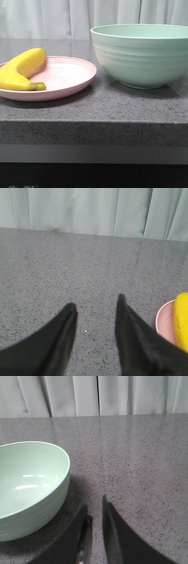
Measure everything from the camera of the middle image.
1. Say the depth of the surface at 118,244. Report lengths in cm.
67.2 cm.
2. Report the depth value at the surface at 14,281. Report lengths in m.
0.443 m.
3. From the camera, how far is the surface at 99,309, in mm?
377 mm.
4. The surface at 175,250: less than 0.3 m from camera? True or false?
False.
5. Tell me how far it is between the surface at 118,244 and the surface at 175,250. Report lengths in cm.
19.7 cm.
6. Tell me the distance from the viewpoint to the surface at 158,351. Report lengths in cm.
7.1 cm.
